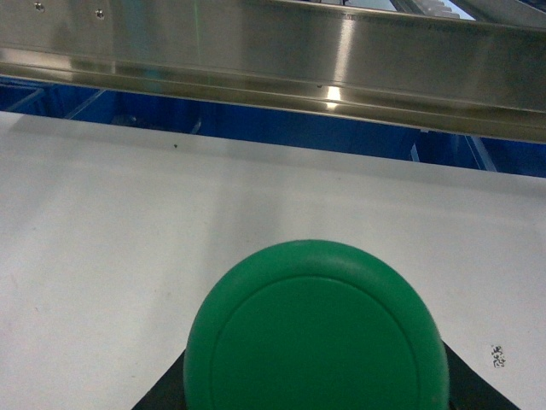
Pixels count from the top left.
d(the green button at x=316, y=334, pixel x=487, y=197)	43.0 centimetres
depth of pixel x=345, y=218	37.6 centimetres
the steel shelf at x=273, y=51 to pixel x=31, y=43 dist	23.9 centimetres
